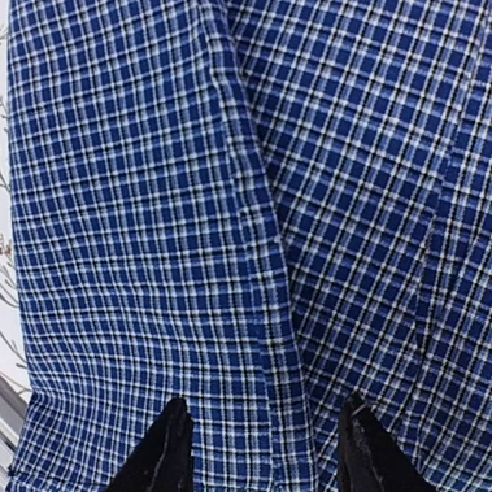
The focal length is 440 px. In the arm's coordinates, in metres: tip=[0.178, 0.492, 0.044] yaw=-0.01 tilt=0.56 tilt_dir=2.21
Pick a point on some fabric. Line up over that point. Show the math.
Fabric: at (340, 131)
Spot straight below the gripper: (295, 373)
Offset right in the picture ≈ 0.011 m
Offset up in the picture ≈ 0.067 m
Picture right, in the arm's axes = (cos(yaw), sin(yaw)) = (cos(-0.01), sin(-0.01)) = (1.000, -0.010)
Picture up, in the arm's axes = (-sin(yaw), cos(yaw)) = (0.010, 1.000)
Move = offset right × picture right + offset up × picture up = 0.011 × (1.000, -0.010) + 0.067 × (0.010, 1.000) = (0.012, 0.067) m
Target = tip + move = (0.178, 0.492) + (0.012, 0.067) = (0.190, 0.559) m
Length of the move = √(0.012² + 0.067²) = 0.068 m
Lined up before moving (within 0.02 m)? 0.068 ≥ 0.02, so no
